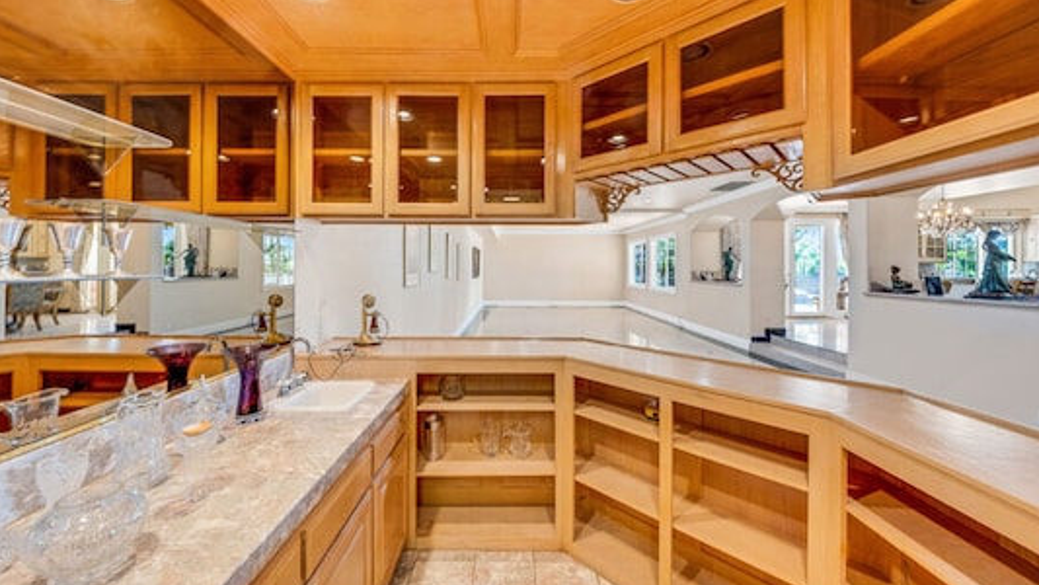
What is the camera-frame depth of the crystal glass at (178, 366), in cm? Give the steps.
Opposite edges: (147, 349), (207, 349)
Physical size across the view ≈ 21.9 cm
Size in pixels = 207 - 147 = 60 px
Focal length ≈ 420 px
Distance from the camera = focal length * physical size / size in pixels = 420 * 21.9 / 60 = 153.3 cm
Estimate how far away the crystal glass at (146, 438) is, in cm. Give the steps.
Opposite edges: (139, 391), (146, 488)
Physical size across the view ≈ 26.7 cm
Size in pixels = sqrt((146 - 139)^2 + (488 - 391)^2) = 97 px
Distance from the camera = focal length * physical size / size in pixels = 420 * 26.7 / 97 = 115.6 cm
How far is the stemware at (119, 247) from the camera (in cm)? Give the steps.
Opposite edges: (112, 221), (120, 273)
Physical size across the view ≈ 17.2 cm
Size in pixels = sqrt((120 - 112)^2 + (273 - 221)^2) = 53 px
Distance from the camera = focal length * physical size / size in pixels = 420 * 17.2 / 53 = 136.3 cm
